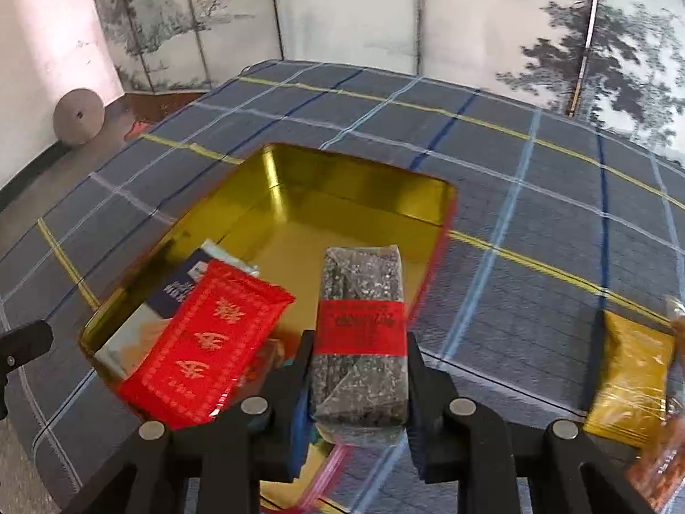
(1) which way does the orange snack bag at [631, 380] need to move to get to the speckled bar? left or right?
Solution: left
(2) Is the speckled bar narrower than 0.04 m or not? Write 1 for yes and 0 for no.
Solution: 1
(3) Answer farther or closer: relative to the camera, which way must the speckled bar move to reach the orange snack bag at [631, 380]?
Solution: farther
